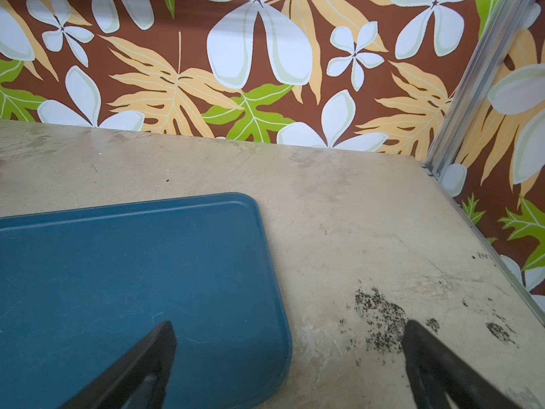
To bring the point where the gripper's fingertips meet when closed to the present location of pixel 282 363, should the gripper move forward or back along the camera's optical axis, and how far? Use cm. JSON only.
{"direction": "forward", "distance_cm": 7.3}

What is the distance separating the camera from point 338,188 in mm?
358

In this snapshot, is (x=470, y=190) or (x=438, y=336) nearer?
(x=438, y=336)

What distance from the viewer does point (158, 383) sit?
88 millimetres

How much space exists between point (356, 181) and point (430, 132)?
8.52 inches

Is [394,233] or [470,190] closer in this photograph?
[394,233]

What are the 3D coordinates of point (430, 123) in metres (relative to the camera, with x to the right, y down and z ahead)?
(0.314, -0.150, 0.435)

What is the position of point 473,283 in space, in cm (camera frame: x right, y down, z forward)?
(21.6, 7.8, 23.2)

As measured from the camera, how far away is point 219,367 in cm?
17.2

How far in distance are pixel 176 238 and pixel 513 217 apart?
17.96 inches

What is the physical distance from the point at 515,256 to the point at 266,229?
351mm

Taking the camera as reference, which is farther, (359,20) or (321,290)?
(359,20)

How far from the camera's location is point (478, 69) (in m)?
0.361

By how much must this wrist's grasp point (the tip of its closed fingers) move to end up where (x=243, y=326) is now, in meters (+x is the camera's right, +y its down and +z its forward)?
(-0.030, 0.044, 0.098)

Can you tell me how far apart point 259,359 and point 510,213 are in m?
0.396

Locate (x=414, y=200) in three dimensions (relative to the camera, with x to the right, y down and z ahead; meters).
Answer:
(0.220, -0.006, 0.341)

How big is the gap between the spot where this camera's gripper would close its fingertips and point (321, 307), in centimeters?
12.8

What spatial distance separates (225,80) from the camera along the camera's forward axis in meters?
0.433

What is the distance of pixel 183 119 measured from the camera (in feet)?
1.593

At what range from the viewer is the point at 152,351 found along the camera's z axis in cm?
8.4

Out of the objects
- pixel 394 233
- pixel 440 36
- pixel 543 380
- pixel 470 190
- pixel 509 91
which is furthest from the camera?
pixel 470 190

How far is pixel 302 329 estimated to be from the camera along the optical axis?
0.196 metres

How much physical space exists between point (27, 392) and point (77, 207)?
20.0 centimetres

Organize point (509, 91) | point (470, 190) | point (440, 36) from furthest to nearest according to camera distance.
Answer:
point (470, 190), point (440, 36), point (509, 91)

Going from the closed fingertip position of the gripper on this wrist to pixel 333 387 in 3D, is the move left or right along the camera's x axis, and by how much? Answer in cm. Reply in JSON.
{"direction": "right", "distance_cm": 3.8}

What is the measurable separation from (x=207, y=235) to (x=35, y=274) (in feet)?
0.512

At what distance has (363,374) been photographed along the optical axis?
172mm
